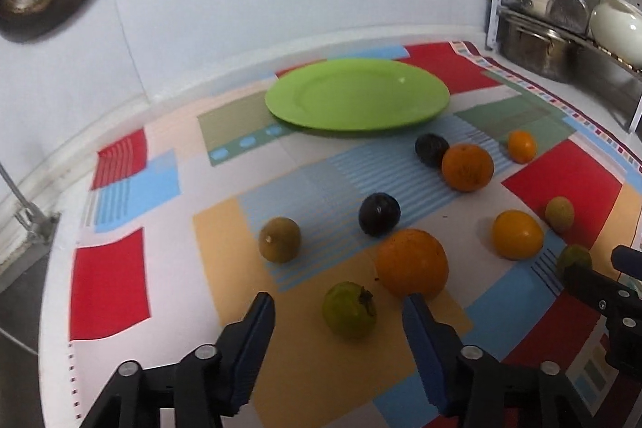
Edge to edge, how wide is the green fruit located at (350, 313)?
26mm
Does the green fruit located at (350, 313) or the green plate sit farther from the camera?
the green plate
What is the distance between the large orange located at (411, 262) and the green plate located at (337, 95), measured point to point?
256mm
